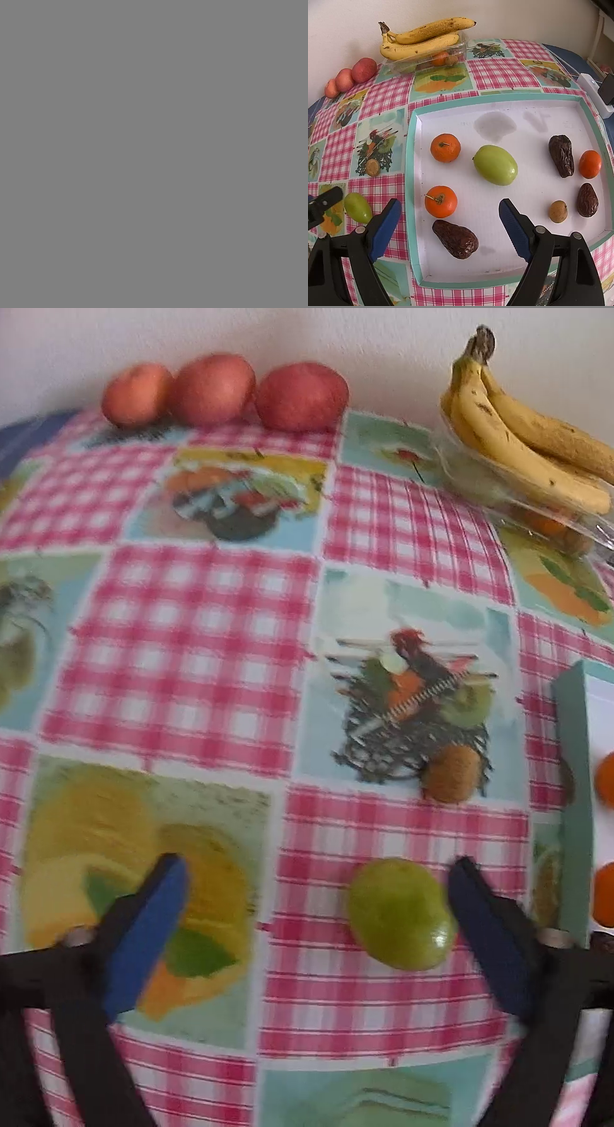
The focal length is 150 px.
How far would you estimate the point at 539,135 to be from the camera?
0.618 feet

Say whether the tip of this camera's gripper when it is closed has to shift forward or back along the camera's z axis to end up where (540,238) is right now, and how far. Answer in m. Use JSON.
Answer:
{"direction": "back", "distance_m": 0.065}

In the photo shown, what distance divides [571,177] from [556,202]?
0.175ft

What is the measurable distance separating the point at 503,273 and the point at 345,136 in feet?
1.235

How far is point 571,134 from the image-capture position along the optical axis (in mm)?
183

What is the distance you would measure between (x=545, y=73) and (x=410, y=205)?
0.351 meters

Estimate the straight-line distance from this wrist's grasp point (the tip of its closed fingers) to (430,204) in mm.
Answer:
28

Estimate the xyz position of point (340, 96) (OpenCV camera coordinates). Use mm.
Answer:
(-389, -197, 323)

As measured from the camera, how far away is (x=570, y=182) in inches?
6.19

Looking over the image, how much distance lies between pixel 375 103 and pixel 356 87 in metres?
0.183

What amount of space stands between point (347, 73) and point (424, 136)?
36.4 cm

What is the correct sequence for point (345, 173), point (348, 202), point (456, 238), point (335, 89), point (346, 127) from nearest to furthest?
point (456, 238)
point (348, 202)
point (345, 173)
point (346, 127)
point (335, 89)

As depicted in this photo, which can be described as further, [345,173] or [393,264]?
[345,173]

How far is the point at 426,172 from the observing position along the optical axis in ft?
0.610

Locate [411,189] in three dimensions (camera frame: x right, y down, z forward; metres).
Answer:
(-0.058, 0.043, 0.159)

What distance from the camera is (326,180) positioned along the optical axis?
20.3cm

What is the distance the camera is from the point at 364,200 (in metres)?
0.163

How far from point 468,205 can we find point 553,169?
125 millimetres

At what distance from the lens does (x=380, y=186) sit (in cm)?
18.8

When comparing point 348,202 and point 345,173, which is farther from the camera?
point 345,173

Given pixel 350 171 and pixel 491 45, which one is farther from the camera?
pixel 491 45

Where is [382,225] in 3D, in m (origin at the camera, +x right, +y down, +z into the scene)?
(-0.047, 0.044, 0.070)

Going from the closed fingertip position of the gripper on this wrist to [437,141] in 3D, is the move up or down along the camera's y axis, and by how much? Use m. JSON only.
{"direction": "up", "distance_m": 0.059}

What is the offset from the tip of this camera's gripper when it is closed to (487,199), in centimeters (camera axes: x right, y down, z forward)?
(4.1, 1.0, 3.8)

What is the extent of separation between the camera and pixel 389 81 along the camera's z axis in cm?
29.2

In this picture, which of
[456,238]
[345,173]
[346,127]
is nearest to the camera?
[456,238]

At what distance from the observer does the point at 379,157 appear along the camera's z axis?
208 millimetres
